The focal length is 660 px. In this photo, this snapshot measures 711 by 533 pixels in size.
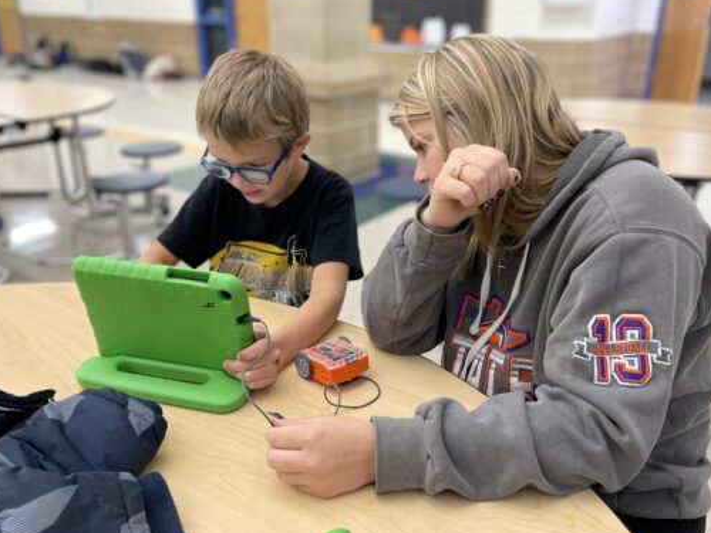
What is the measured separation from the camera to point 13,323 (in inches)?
47.9

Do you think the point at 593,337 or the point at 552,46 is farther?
the point at 552,46

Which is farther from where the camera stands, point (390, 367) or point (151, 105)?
point (151, 105)

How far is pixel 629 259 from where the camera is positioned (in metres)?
0.78

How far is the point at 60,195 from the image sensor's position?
4.67 m

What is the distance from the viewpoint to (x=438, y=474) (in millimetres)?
756

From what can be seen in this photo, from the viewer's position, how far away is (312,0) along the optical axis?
4307 mm

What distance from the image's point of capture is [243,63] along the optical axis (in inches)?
53.4

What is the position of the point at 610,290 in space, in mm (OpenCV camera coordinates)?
(309, 29, 788)

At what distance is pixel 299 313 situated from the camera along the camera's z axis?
3.96 ft

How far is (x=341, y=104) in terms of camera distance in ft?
15.2

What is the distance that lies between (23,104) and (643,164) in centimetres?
363

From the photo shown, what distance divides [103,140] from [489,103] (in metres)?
6.08

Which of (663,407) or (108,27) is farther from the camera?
(108,27)

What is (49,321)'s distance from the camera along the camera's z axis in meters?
1.22

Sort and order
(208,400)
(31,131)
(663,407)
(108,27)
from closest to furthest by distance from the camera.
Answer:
(663,407), (208,400), (31,131), (108,27)

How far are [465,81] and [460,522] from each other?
570 mm

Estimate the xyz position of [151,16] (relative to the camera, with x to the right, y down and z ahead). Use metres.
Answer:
(-3.16, -3.88, 10.29)

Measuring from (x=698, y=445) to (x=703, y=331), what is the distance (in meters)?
0.18

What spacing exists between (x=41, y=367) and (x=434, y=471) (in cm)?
68

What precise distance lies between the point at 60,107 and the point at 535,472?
351 centimetres

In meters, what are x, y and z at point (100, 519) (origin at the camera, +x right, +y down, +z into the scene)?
(-0.25, 0.25, 0.66)

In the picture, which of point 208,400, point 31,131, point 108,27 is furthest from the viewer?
point 108,27
